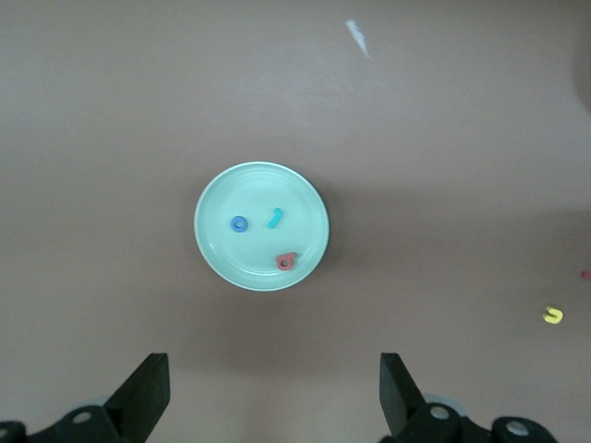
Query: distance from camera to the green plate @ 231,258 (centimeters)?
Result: 56.0 centimeters.
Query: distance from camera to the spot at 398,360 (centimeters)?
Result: 14.0 centimeters.
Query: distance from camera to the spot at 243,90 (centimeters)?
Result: 50.5 centimeters.
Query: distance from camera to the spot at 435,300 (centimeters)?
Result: 57.0 centimeters.
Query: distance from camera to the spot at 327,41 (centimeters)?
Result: 48.3 centimeters.
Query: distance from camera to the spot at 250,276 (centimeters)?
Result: 56.1 centimeters.
